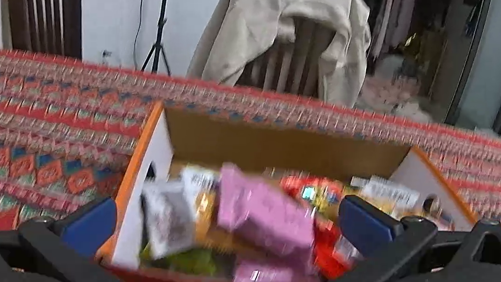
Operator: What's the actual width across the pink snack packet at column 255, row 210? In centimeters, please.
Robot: 8.1 cm
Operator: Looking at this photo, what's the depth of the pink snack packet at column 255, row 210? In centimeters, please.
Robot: 23.5 cm
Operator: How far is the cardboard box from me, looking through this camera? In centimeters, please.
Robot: 39.5 cm
